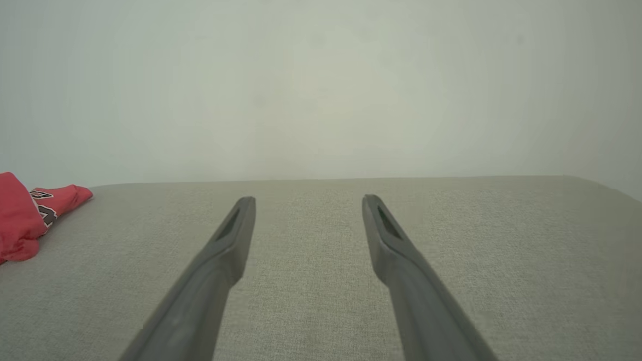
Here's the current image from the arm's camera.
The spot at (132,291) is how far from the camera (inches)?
10.6 in or so.
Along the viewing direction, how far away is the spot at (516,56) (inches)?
18.6 in.
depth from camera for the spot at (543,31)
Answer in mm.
451 mm.
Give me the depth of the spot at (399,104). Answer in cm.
53.9 cm.
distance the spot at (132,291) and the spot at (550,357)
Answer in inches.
It's about 14.5 in.
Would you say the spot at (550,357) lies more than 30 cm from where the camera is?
no
